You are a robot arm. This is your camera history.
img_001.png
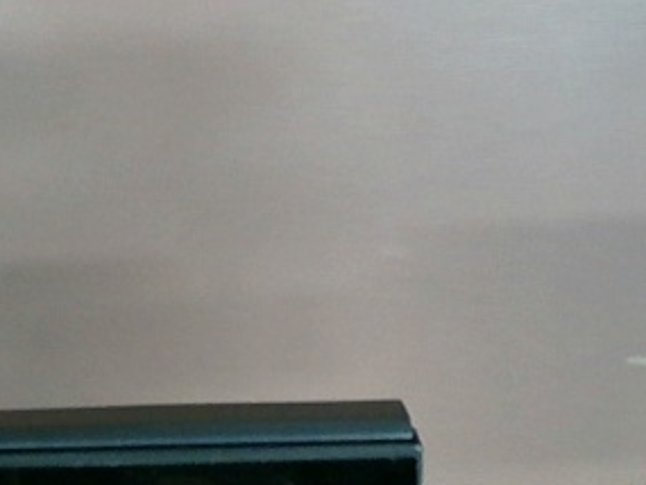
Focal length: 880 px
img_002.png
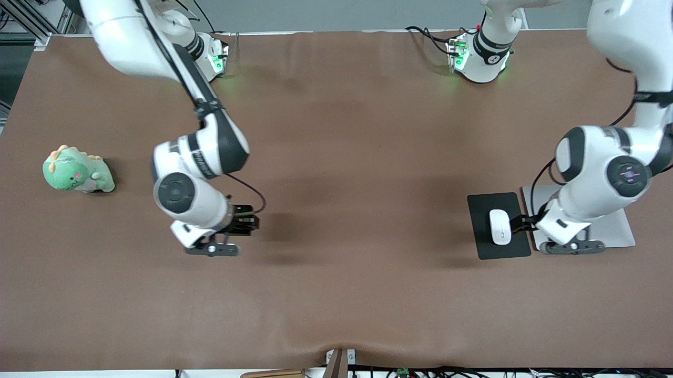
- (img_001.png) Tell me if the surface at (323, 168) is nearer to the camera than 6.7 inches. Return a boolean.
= False
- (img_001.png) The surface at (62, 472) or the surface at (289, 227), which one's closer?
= surface at (62, 472)
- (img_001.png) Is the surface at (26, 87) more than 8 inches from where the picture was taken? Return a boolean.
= True
